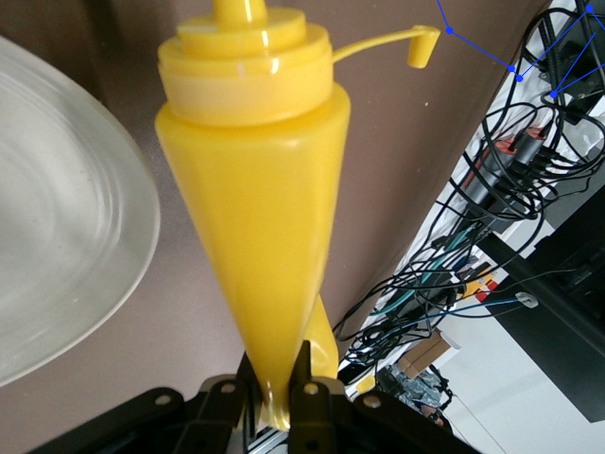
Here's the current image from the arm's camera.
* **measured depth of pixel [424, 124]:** 0.330 metres.
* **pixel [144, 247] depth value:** 0.195 metres.
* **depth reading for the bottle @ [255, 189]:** 0.071 metres.
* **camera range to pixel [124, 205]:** 0.177 metres.
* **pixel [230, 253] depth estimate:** 0.083 metres.
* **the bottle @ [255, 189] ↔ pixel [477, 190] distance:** 0.511 metres.
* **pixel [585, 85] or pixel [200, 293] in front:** Pixel [200, 293].
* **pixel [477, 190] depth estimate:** 0.512 metres.
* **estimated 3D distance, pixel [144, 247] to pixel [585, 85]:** 0.430 metres.
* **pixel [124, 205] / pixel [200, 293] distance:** 0.144 metres.
